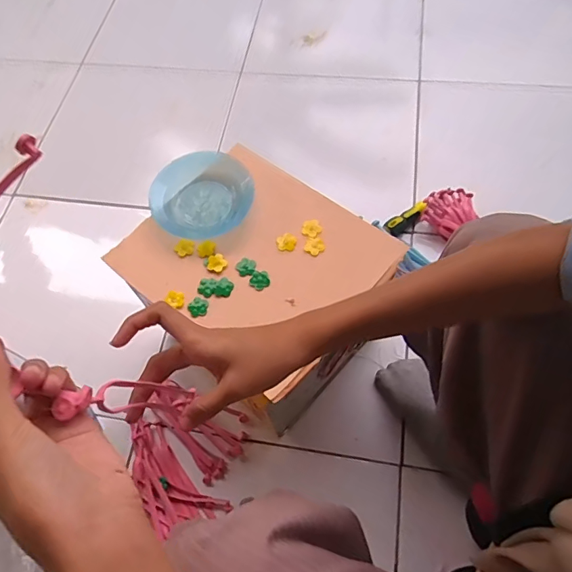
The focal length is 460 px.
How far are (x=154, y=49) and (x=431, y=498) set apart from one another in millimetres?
1584

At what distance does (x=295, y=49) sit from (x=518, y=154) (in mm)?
801

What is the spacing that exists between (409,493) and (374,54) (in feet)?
4.024

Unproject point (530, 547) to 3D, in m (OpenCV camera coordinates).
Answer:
(0.197, 0.213, 0.380)

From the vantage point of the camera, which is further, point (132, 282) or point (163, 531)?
point (163, 531)

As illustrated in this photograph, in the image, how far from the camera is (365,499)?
2.354 ft

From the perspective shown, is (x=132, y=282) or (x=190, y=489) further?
(x=190, y=489)

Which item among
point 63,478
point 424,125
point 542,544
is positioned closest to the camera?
point 63,478

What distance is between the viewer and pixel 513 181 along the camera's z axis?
44.72 inches

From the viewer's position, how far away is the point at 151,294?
55.0 centimetres

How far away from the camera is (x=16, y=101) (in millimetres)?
1028

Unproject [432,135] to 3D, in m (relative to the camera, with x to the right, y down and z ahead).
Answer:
(0.329, -0.338, 1.066)

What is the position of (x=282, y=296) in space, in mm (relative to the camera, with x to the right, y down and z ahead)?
(-5, 12, 526)

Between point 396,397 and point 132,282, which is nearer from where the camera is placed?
point 132,282

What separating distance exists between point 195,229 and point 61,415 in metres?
0.338

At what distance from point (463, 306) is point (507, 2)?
1128mm

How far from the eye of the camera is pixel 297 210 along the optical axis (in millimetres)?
574

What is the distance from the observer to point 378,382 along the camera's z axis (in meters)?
0.706

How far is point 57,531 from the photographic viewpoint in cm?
18.4

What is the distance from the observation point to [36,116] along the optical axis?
3.386 feet

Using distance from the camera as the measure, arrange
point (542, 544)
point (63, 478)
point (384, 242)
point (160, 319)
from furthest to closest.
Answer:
point (384, 242) → point (542, 544) → point (160, 319) → point (63, 478)

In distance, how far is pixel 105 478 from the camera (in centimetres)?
21.5

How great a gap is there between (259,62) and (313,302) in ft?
4.375
